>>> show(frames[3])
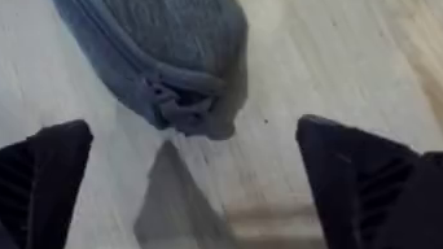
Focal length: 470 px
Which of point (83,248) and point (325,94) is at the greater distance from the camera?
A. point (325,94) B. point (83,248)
B
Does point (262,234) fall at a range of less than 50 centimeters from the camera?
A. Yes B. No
A
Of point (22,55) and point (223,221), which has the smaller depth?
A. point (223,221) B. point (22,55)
A
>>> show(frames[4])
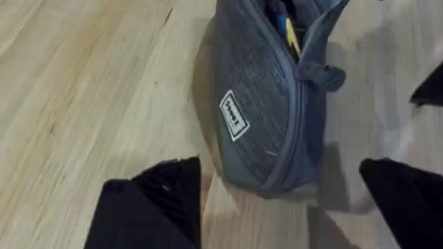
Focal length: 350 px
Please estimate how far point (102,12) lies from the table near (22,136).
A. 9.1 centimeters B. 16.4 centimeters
B
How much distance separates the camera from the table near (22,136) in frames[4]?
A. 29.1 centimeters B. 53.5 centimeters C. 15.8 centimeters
A
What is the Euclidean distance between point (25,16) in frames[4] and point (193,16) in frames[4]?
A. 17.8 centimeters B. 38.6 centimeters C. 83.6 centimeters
A
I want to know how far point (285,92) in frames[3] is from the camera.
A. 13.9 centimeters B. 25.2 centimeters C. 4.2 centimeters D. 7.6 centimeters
B
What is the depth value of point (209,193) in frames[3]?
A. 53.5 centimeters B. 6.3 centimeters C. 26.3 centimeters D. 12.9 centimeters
C
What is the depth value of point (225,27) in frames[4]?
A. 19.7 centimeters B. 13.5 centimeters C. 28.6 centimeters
C
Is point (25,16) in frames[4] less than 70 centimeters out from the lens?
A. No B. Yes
B
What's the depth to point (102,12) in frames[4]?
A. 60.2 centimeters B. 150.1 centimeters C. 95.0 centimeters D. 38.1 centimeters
D
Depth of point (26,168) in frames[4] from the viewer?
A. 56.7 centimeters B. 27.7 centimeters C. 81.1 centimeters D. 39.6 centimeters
B
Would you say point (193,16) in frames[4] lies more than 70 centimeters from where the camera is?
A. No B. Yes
A
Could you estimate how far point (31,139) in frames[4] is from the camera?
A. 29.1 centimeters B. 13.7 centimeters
A
